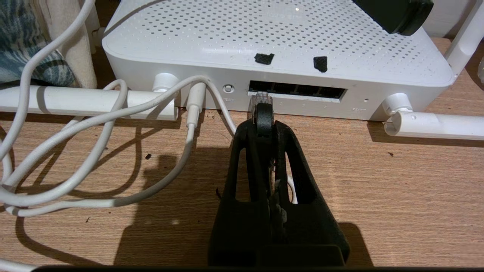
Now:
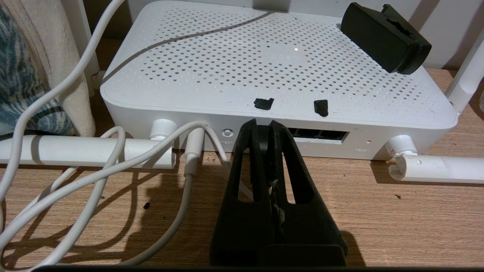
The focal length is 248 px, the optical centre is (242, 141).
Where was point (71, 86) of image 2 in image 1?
[73, 38]
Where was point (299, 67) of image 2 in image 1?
[299, 26]
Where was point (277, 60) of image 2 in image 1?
[278, 19]
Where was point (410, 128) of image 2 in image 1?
[406, 85]
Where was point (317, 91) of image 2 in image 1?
[317, 48]
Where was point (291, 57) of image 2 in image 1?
[292, 17]
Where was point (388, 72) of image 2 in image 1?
[389, 33]
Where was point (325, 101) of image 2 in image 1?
[324, 58]
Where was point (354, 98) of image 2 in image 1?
[354, 55]
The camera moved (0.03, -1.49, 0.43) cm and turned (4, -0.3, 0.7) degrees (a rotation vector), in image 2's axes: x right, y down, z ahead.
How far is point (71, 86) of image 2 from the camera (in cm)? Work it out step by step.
Match in image 1: (73, 38)
Lens distortion: small
With the camera's turn undone = (73, 38) rotated by (-4, 0.3, -0.7) degrees = (78, 60)
Parallax in y = 60 − 86 = -26 px
Pixels from centre = 60 − 141 = -81 px
Depth = (focal length × move down − pixels from centre × move ahead) ÷ parallax = (248 × (-1.49) − (-81) × 0.43) ÷ (-26) = (-369.52 − (-34.83)) ÷ (-26) = -334.69 ÷ (-26) = 12.9 cm
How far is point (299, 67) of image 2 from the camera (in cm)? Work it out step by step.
Match in image 1: (299, 26)
Lens distortion: small
With the camera's turn undone = (299, 26) rotated by (-4, 0.3, -0.7) degrees = (297, 46)
Parallax in y = 46 − 67 = -21 px
Pixels from centre = 46 − 141 = -95 px
Depth = (focal length × move down − pixels from centre × move ahead) ÷ parallax = (248 × (-1.49) − (-95) × 0.43) ÷ (-21) = (-369.52 − (-40.85)) ÷ (-21) = -328.67 ÷ (-21) = 15.7 cm
